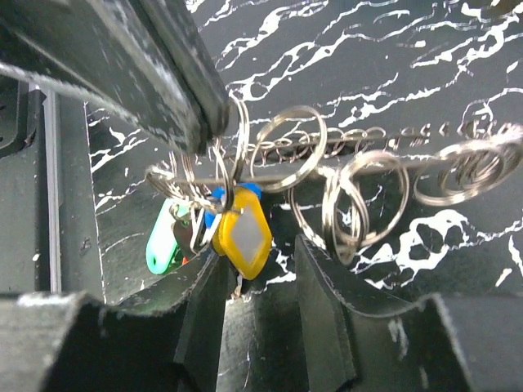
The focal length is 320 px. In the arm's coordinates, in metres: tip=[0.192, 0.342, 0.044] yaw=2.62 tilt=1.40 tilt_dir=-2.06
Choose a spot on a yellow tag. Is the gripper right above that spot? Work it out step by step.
Yellow tag: pixel (253, 251)
Where the gripper would land: (260, 241)
Gap right in the picture ~ -0.003 m
Gap up in the picture ~ -0.006 m
Picture right, in the arm's axes = (cos(yaw), sin(yaw)) = (cos(2.62), sin(2.62)) = (-0.867, 0.498)
Picture up, in the arm's axes = (-sin(yaw), cos(yaw)) = (-0.498, -0.867)
Move = gap right * picture right + gap up * picture up = -0.003 * (-0.867, 0.498) + (-0.006) * (-0.498, -0.867) = (0.006, 0.004) m
Goal = tip + move = (0.192, 0.342) + (0.006, 0.004) = (0.198, 0.346) m
Length of the move = sqrt(0.006**2 + 0.004**2) = 0.007 m
Lined up (within 0.02 m)? 0.007 < 0.02, so yes
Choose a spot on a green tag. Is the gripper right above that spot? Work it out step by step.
Green tag: pixel (162, 252)
Where the gripper would land: (260, 241)
Gap right in the picture ~ -0.063 m
Gap up in the picture ~ 0.008 m (measured in the arm's xy plane; from this camera angle, the point appears below the landing spot)
Picture right, in the arm's axes = (cos(yaw), sin(yaw)) = (cos(2.62), sin(2.62)) = (-0.867, 0.498)
Picture up, in the arm's axes = (-sin(yaw), cos(yaw)) = (-0.498, -0.867)
Move = gap right * picture right + gap up * picture up = -0.063 * (-0.867, 0.498) + 0.008 * (-0.498, -0.867) = (0.051, -0.038) m
Goal = tip + move = (0.192, 0.342) + (0.051, -0.038) = (0.243, 0.304) m
Length of the move = sqrt(0.051**2 + (-0.038)**2) = 0.064 m
Lined up (within 0.02 m)? 0.064 >= 0.02, so no
